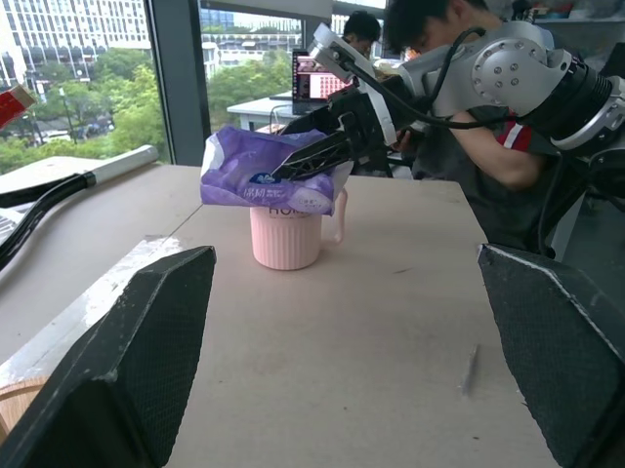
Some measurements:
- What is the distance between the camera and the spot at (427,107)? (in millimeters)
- 339 mm
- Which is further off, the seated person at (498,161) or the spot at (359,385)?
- the seated person at (498,161)
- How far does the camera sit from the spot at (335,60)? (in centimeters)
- 32.4 cm
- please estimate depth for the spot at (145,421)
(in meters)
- 0.062 m
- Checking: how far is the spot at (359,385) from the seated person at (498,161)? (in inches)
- 30.1 in
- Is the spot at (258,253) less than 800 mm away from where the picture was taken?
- yep
